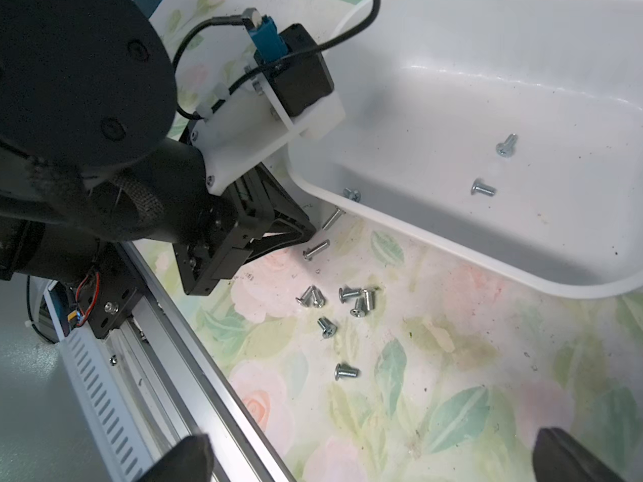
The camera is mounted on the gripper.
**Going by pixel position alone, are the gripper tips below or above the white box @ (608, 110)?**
Below.

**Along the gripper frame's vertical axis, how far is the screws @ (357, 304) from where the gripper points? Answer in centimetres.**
7 cm down.

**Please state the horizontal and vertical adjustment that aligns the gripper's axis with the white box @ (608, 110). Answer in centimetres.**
17 cm right, 6 cm up.

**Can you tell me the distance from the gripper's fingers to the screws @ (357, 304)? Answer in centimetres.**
Approximately 17 cm.

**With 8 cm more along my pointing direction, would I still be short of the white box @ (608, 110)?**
Yep.

